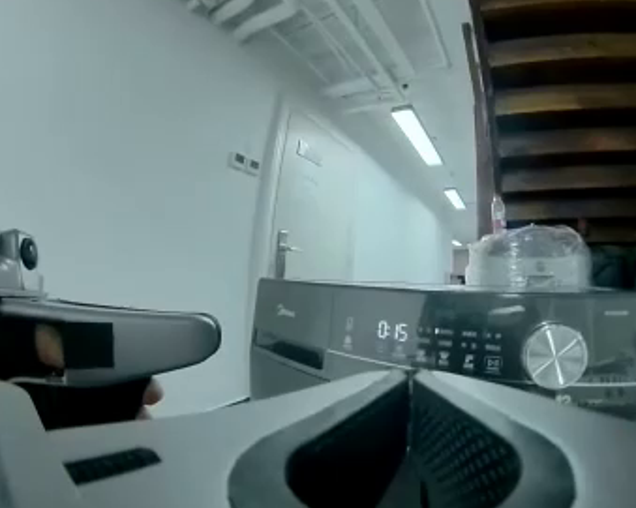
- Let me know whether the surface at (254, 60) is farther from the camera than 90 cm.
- Yes.
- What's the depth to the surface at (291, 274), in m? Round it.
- 2.00 m.
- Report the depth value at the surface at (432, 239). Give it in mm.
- 4372 mm.
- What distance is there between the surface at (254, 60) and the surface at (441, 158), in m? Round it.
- 2.21 m.
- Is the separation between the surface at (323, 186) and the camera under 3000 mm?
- Yes.
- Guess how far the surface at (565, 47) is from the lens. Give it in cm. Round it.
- 78 cm.
